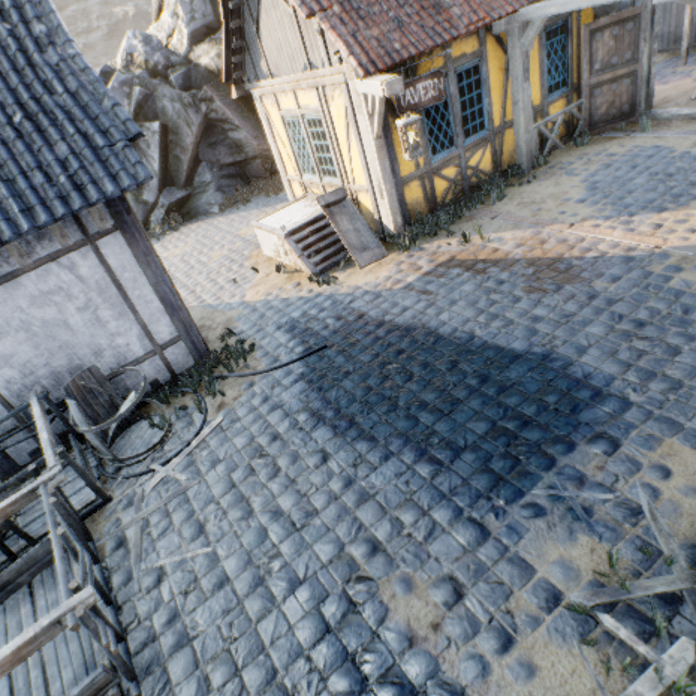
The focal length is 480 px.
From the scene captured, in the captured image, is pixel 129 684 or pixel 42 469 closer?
pixel 129 684

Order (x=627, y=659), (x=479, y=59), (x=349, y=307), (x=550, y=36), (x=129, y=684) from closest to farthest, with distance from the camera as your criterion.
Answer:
(x=627, y=659)
(x=129, y=684)
(x=349, y=307)
(x=479, y=59)
(x=550, y=36)

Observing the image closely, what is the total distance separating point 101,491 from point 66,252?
298 cm

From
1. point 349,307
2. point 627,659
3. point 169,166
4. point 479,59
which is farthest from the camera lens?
point 169,166

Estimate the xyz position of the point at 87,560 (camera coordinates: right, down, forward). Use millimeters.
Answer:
(-2306, 1876, 4144)

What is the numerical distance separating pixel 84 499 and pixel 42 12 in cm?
574

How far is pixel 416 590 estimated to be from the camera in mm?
3870

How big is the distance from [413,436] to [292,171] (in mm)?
8082

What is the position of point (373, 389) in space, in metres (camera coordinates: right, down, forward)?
(0.31, 0.52, 5.99)

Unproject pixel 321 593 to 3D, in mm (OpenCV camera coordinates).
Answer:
(-236, 2081, 4054)

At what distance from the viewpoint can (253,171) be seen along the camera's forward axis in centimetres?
1536

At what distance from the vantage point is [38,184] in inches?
197

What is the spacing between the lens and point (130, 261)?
6391 mm

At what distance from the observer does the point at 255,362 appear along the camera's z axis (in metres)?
7.23

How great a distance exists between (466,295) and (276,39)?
20.1 ft

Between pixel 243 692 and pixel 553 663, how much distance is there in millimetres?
2245

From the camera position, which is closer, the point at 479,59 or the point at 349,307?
the point at 349,307

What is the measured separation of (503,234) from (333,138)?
3660 millimetres

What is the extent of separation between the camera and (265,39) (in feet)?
30.1

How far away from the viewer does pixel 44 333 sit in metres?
6.09

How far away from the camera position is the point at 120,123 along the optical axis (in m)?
5.39

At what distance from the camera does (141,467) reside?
19.5ft
